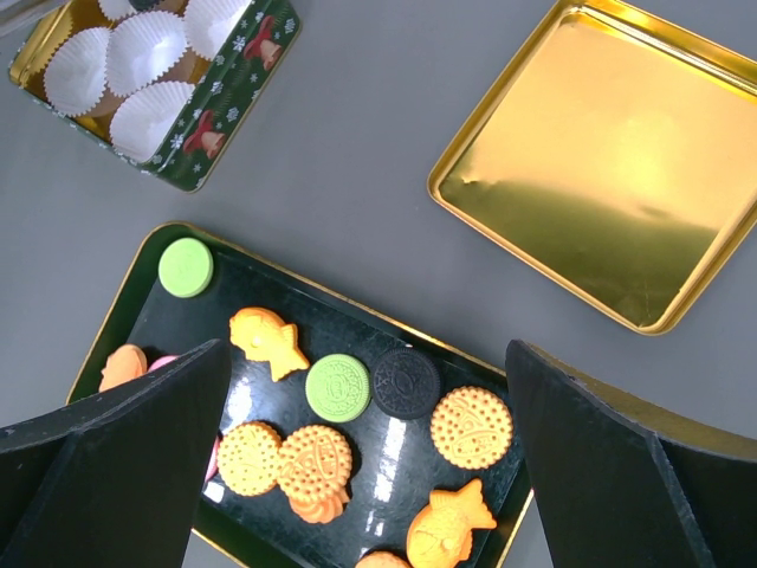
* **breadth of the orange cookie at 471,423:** 2.0 in
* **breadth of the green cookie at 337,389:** 1.7 in
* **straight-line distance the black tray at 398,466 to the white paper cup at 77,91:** 14.9 in
